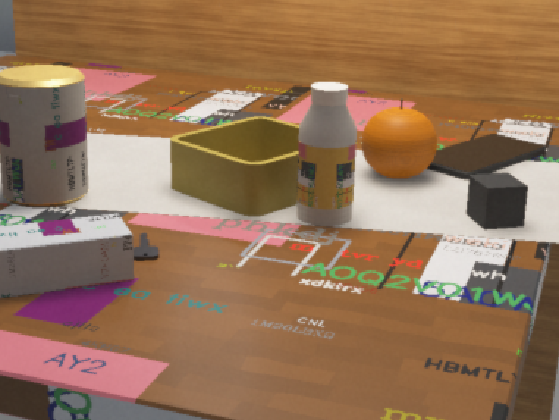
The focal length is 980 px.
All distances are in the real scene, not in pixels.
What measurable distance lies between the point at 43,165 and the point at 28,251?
172mm

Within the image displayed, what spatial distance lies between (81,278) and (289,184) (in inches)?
9.02

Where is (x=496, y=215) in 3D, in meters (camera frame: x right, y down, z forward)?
(0.180, 0.004, 0.814)

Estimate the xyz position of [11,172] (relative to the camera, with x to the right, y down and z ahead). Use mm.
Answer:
(-227, -32, 834)

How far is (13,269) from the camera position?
669 mm

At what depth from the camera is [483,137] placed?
1057 mm

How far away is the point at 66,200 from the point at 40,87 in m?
0.10

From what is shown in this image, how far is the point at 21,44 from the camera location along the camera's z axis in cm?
148.8

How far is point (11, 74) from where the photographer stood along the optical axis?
2.712ft

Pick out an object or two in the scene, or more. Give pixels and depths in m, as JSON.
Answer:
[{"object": "block", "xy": [496, 200], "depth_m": 0.809}, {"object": "bottle", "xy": [326, 157], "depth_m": 0.796}, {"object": "phone", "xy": [483, 156], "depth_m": 0.989}]

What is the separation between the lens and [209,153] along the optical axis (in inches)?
33.34

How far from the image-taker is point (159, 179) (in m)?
0.92

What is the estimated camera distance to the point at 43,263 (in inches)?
26.59

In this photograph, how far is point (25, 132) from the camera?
81.5 cm
